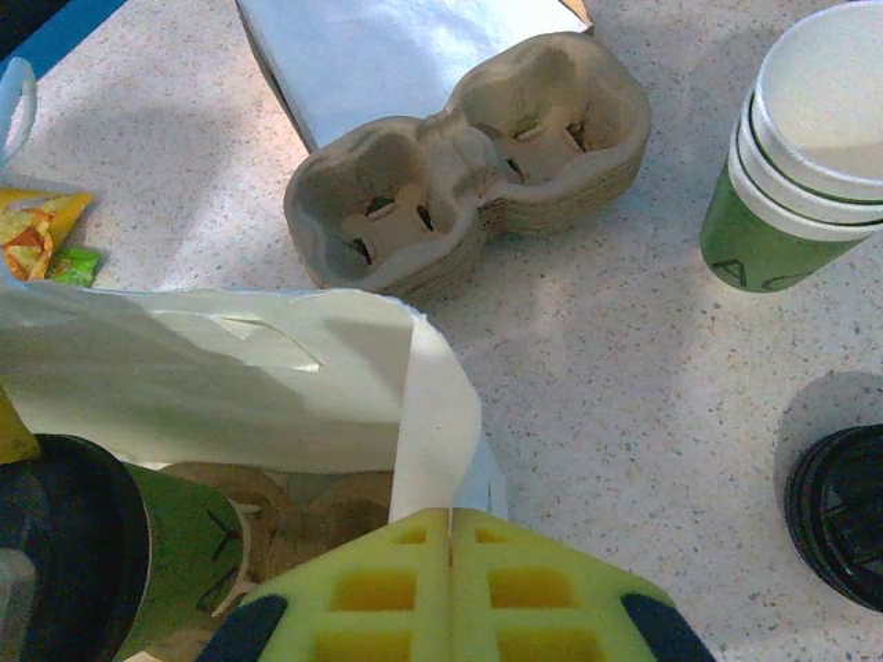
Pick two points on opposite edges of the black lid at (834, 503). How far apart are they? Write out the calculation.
Actual size ≈ 7.2 cm
Opposite edges: (834, 435), (834, 586)
Size in pixels = 586 − 435 = 151 px
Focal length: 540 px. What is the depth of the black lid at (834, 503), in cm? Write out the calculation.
Distance = focal length × actual size / size in pixels = 540 × 7.2 / 151 = 25.7 cm
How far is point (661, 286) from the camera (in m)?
0.35
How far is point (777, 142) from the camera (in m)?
0.21
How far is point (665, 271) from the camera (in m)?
0.35
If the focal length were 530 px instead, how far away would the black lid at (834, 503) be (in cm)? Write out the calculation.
Distance = focal length × actual size / size in pixels = 530 × 7.2 / 151 = 25.3 cm
